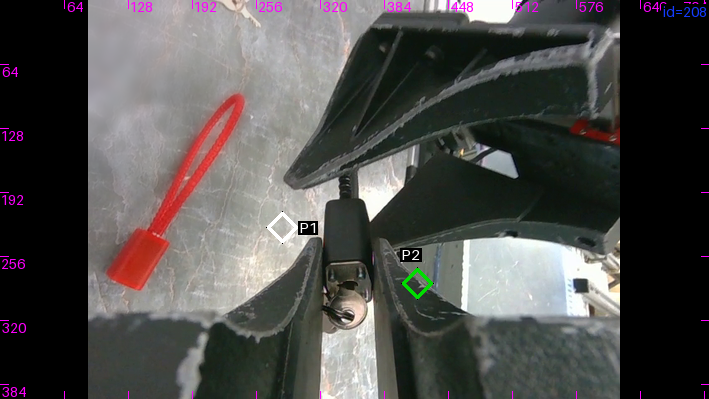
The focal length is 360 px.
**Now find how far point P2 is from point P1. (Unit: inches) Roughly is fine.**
9

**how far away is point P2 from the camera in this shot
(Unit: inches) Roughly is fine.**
4

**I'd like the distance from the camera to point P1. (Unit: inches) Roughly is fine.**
12

